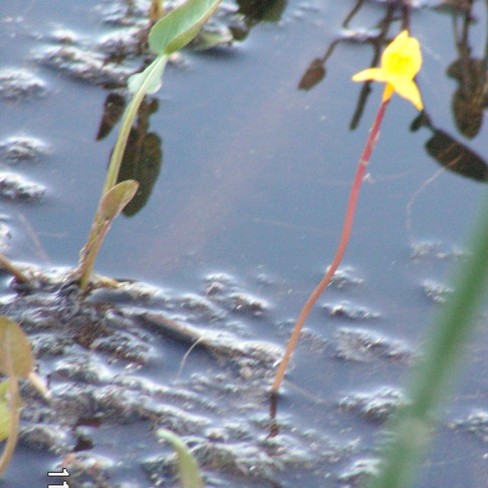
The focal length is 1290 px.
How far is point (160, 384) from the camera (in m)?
0.488
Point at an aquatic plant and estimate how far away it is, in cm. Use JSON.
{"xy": [407, 88], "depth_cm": 42.6}
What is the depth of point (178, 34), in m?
0.498
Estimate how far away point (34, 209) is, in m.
0.551
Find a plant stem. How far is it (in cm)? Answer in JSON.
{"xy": [340, 244], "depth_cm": 45.4}
